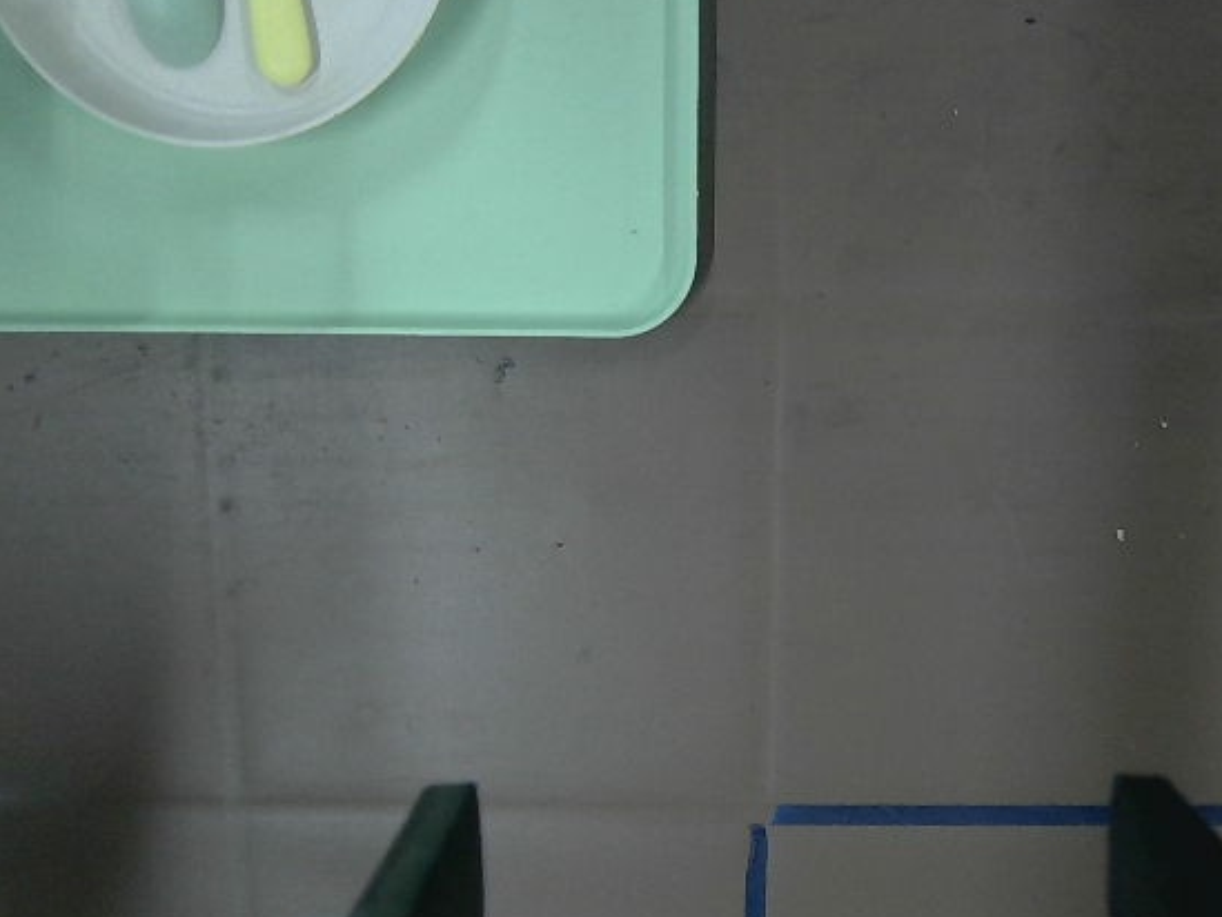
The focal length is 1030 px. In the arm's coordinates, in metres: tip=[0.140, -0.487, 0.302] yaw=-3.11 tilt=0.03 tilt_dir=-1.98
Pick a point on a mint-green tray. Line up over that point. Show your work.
Mint-green tray: pixel (508, 192)
Going straight down, the gripper lands at: (736, 515)
Offset right in the picture: about -0.094 m
Offset up in the picture: about 0.143 m
Picture right, in the arm's axes = (cos(yaw), sin(yaw)) = (cos(-3.11), sin(-3.11)) = (-1.000, -0.032)
Picture up, in the arm's axes = (-sin(yaw), cos(yaw)) = (0.032, -1.000)
Move = offset right * picture right + offset up * picture up = -0.094 * (-1.000, -0.032) + 0.143 * (0.032, -1.000) = (0.099, -0.140) m
New position = tip + move = (0.140, -0.487) + (0.099, -0.140) = (0.239, -0.627) m
Distance to move = sqrt(0.099^2 + (-0.140)^2) = 0.171 m
Lined up before the move (within 0.02 m)? 0.171 >= 0.02, so no
